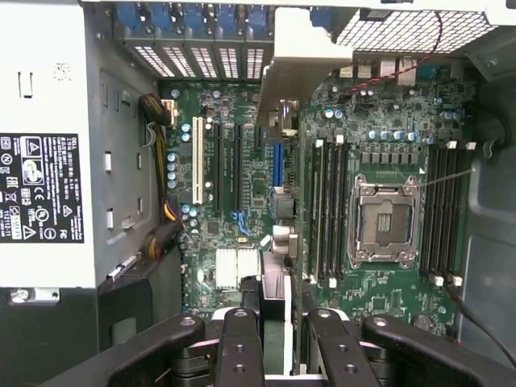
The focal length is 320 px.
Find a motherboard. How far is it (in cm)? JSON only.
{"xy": [384, 144], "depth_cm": 33.1}
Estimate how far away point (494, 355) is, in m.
0.302
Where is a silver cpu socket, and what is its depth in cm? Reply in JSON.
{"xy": [384, 210], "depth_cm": 33.6}
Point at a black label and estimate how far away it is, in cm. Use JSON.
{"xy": [40, 171], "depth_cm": 18.3}
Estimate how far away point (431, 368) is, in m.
0.085
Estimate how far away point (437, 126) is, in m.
0.331
